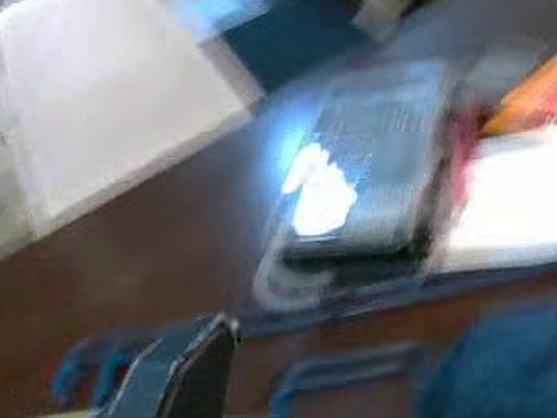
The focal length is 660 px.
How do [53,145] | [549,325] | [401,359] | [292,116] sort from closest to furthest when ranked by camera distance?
[549,325] → [401,359] → [292,116] → [53,145]

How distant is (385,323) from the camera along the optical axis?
34.5 cm

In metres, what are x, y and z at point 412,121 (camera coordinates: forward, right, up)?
(0.414, 0.086, 0.056)

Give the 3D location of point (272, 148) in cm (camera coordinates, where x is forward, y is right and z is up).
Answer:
(54.2, -0.3, 4.8)

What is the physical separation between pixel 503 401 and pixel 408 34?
1.609ft

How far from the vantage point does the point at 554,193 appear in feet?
1.153

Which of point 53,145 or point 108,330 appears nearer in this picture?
point 108,330

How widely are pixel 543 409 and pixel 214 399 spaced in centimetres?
10.0

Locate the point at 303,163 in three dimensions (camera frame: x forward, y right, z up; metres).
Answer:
(0.426, 0.017, 0.029)

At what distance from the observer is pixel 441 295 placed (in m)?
0.341

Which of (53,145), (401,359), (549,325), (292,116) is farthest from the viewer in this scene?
(53,145)

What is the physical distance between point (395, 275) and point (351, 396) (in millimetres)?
78

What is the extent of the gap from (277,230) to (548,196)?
6.44 inches

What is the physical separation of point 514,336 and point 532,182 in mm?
202

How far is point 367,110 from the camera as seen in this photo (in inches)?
17.56

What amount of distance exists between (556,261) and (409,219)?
3.17 inches

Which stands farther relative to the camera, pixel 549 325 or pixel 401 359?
pixel 401 359

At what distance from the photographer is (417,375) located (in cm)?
30.9

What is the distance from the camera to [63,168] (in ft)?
3.442

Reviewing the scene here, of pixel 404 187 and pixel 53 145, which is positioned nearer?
pixel 404 187

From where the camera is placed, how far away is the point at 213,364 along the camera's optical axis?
97mm

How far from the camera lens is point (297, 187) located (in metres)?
0.411

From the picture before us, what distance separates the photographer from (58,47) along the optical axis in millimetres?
1032
